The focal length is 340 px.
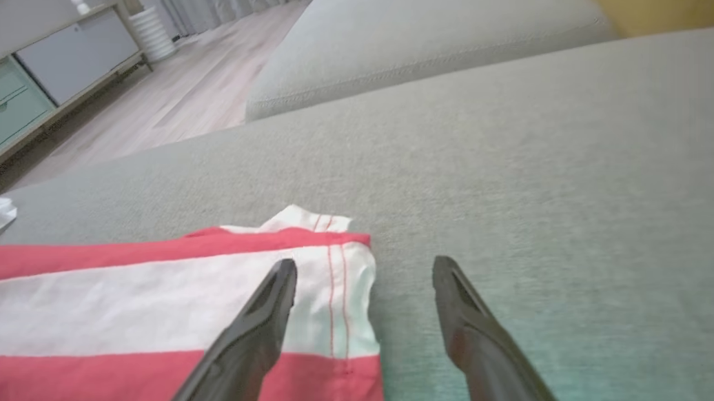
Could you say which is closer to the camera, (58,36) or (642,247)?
(642,247)

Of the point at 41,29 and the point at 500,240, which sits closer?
the point at 500,240

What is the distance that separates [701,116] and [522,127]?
0.313ft

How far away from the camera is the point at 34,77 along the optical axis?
6.218 feet

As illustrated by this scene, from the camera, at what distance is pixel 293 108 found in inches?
21.11

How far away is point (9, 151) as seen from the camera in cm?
171.5

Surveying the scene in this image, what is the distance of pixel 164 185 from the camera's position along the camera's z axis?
0.961 ft

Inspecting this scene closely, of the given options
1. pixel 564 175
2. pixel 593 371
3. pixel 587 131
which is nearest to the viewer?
pixel 593 371

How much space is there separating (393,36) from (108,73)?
2.619 metres

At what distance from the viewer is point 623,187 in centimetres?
16.2

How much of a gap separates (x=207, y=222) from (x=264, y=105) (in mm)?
372

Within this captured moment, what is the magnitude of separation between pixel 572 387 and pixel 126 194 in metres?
0.345

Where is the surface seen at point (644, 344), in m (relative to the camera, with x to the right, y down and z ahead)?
(0.100, 0.050, 0.109)

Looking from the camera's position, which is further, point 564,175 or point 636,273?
point 564,175

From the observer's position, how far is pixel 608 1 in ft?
1.657

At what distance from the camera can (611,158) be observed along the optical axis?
179 mm

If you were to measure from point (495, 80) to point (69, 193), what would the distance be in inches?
16.87

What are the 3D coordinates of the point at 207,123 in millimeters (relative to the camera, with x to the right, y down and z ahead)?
(-666, -340, 1566)

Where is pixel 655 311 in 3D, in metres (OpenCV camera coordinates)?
(0.109, 0.040, 0.116)

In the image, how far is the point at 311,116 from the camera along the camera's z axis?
0.329 m

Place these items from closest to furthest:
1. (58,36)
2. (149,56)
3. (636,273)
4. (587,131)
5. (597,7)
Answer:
(636,273)
(587,131)
(597,7)
(58,36)
(149,56)

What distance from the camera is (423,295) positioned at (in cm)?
14.4

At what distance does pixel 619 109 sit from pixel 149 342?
28.3cm
